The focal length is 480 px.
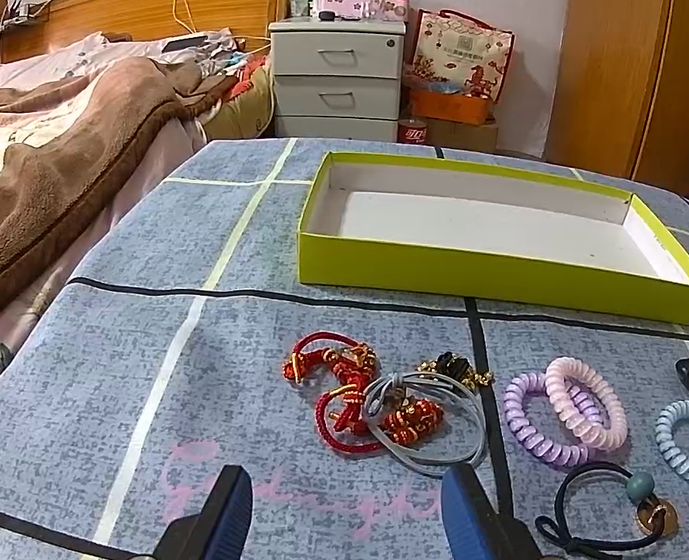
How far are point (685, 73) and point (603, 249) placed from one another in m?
0.94

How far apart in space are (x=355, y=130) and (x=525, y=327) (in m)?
1.30

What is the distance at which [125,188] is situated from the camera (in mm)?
676

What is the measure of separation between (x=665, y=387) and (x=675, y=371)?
21 millimetres

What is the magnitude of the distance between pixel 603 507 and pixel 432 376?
9.9cm

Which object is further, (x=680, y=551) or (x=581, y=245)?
(x=581, y=245)

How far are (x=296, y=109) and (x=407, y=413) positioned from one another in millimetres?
1376

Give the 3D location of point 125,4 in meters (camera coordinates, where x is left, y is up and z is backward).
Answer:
(0.883, 1.180, -1.581)

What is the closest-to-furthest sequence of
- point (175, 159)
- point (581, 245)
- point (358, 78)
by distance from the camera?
point (581, 245), point (175, 159), point (358, 78)

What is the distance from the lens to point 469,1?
155.9cm

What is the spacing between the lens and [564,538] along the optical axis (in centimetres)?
15.0

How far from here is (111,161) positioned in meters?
0.67

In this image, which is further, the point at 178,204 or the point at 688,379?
the point at 178,204

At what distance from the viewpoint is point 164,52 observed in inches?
56.95

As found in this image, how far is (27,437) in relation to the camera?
0.589ft

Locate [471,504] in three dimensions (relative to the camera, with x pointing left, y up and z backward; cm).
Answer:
(-2.8, -4.9, -9.3)

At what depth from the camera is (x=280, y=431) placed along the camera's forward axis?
198mm

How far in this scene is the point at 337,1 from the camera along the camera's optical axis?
4.909 feet

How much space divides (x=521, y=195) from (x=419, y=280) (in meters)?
0.17

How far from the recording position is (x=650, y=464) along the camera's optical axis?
18.1 centimetres

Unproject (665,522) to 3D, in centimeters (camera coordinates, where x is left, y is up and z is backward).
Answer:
(-13.9, -9.7, -14.9)

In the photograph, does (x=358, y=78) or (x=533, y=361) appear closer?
(x=533, y=361)

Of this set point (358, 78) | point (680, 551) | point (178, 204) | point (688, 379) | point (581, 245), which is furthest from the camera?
point (358, 78)
